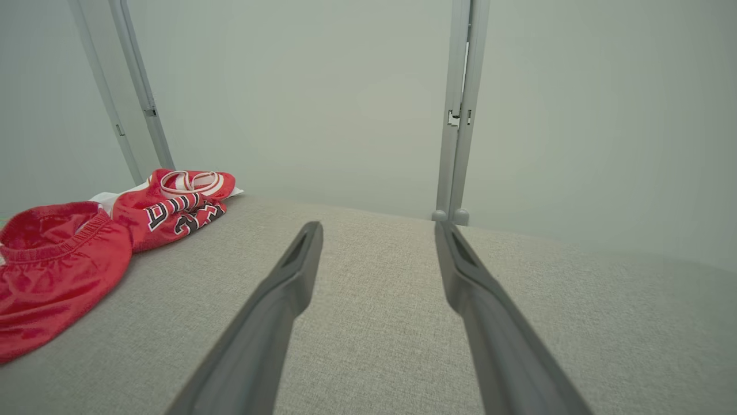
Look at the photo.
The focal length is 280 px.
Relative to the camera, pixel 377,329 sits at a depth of 256 mm.
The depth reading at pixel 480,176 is 694 mm.
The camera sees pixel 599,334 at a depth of 249 mm.
